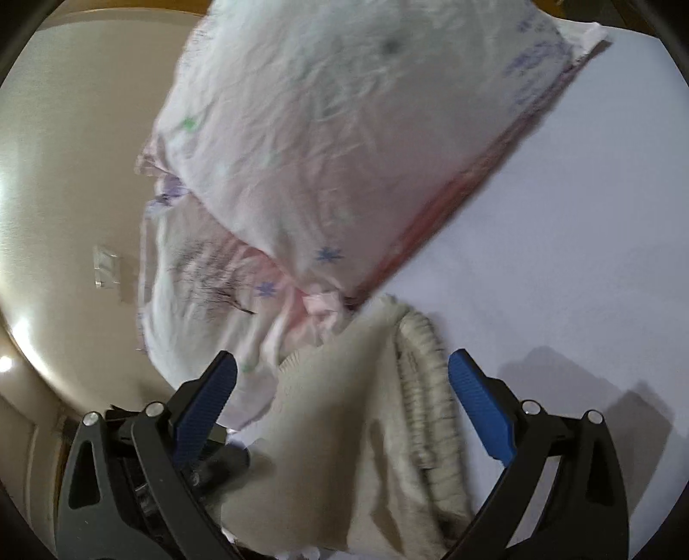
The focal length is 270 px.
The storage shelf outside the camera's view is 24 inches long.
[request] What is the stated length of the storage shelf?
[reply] The storage shelf is stated to be 24 inches long.
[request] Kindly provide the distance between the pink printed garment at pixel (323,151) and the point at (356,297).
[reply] 18.1 centimeters
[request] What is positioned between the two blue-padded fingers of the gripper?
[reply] A cream knit fabric item
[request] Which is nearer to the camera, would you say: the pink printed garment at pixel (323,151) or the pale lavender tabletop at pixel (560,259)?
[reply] the pale lavender tabletop
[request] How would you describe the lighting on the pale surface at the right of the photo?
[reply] The lighting is soft and somewhat dim, with shadows visible on the surface.
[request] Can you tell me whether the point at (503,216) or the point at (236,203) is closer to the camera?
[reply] the point at (503,216)
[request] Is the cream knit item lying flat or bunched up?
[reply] Bunched up
